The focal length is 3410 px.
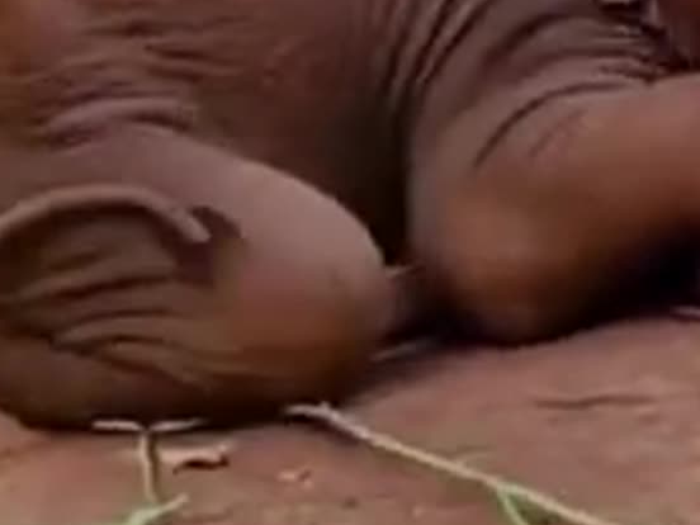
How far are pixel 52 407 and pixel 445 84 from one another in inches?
15.8

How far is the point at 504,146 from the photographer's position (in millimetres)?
2589

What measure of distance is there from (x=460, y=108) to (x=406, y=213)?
0.32ft

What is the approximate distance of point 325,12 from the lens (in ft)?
8.62

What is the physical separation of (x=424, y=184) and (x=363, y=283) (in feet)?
0.55

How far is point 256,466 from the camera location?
237 centimetres

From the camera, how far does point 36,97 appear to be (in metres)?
2.58

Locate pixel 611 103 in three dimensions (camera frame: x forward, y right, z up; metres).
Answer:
(2.59, 0.20, 0.12)

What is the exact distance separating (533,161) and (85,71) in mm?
344

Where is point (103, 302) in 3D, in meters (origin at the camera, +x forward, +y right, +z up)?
(2.51, -0.18, -0.03)

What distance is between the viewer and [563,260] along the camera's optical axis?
8.39ft

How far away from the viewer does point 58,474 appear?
240 centimetres

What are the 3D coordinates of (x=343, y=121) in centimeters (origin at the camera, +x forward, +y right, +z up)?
(264, -1, 11)

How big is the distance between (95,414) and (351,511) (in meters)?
0.33

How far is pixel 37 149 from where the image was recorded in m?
2.58

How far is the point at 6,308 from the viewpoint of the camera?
2.57 metres

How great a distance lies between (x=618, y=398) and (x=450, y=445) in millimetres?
135

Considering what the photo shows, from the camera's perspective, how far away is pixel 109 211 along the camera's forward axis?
251cm
